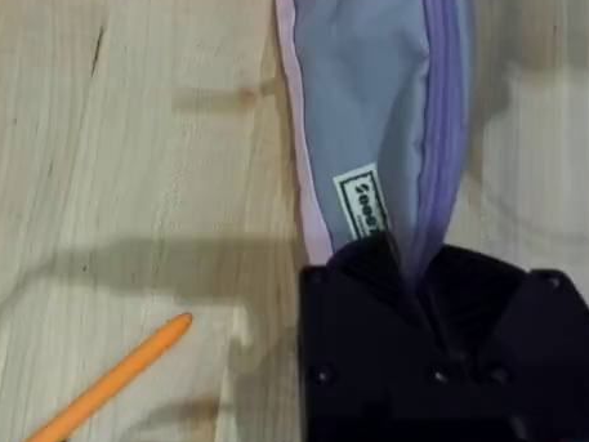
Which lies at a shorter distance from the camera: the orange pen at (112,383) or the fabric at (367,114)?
fabric

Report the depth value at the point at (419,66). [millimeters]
184

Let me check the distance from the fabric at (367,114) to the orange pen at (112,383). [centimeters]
17.4

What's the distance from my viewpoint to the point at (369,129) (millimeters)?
195

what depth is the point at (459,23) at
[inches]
7.0

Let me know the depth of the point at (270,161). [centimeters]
26.3

